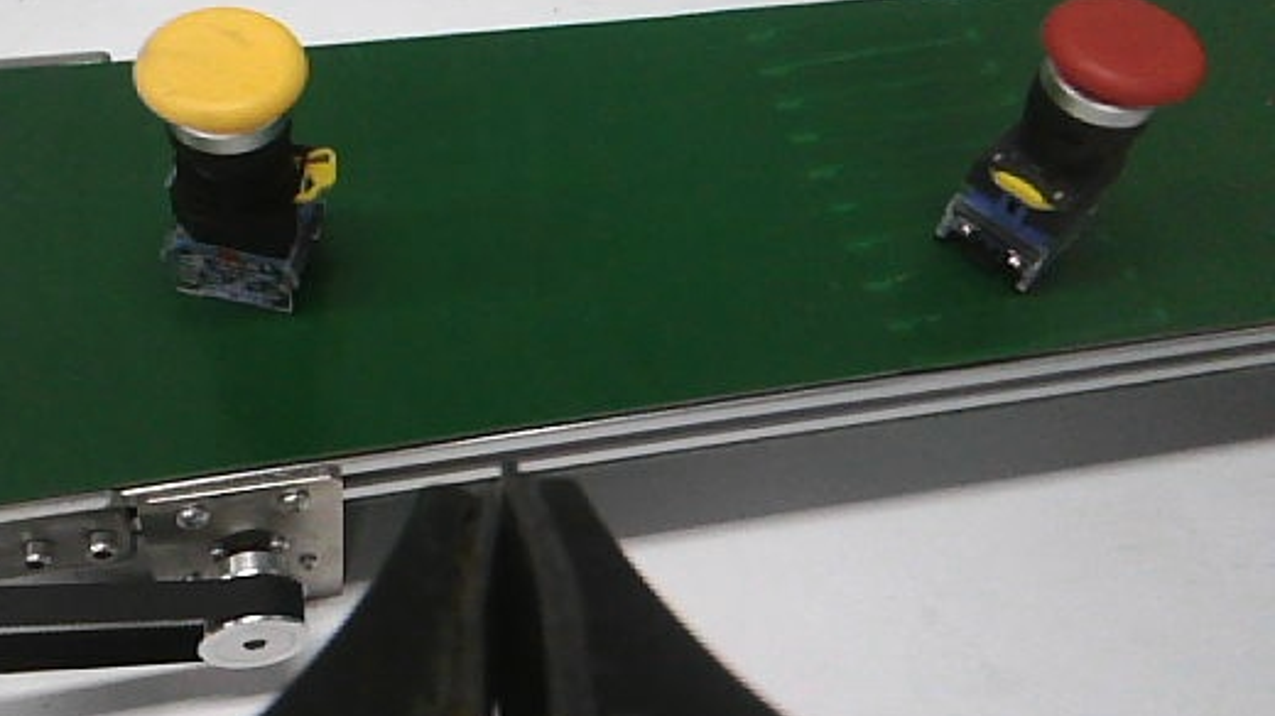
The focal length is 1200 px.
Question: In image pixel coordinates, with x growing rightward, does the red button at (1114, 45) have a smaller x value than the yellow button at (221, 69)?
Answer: no

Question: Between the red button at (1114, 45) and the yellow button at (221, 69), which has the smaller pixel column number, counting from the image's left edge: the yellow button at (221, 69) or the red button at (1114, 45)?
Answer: the yellow button

